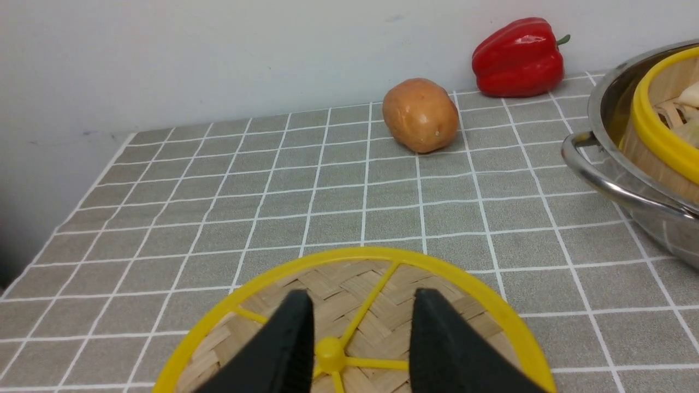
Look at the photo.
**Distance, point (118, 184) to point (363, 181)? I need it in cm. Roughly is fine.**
Approx. 25 cm

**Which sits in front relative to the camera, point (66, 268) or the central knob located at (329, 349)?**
The central knob located at (329, 349)

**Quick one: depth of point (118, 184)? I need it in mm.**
Approx. 496 mm

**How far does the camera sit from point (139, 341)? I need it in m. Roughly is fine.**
Approx. 0.33 m

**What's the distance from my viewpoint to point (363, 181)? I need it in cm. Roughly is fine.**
Approx. 44 cm

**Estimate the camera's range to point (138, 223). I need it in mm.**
Approx. 437 mm

